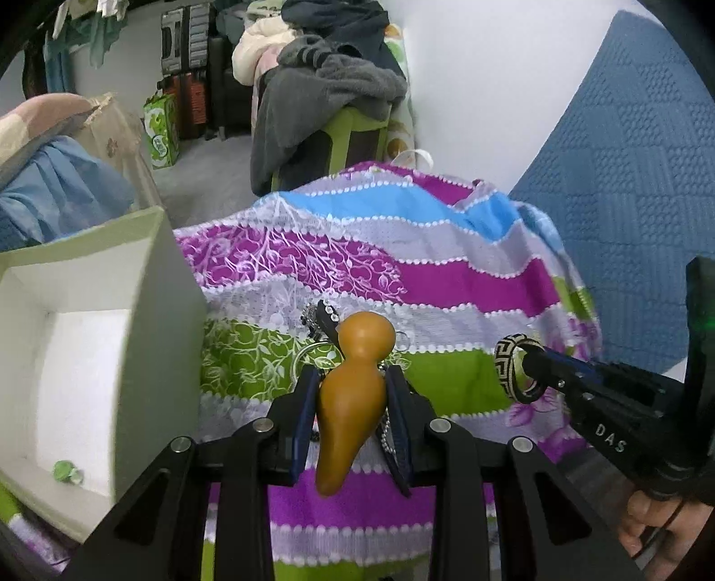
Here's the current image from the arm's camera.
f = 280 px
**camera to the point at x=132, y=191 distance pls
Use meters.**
0.443 meters

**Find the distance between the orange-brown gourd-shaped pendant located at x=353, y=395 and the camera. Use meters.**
0.099 meters

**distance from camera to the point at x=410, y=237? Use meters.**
0.317 meters

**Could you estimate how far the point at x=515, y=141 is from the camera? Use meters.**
0.403 meters

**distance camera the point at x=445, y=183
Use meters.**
0.401 meters

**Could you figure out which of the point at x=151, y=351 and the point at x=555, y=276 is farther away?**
the point at x=555, y=276

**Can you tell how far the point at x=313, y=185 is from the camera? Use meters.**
0.357 meters

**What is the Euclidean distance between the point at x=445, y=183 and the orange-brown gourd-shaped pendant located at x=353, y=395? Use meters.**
0.392 meters

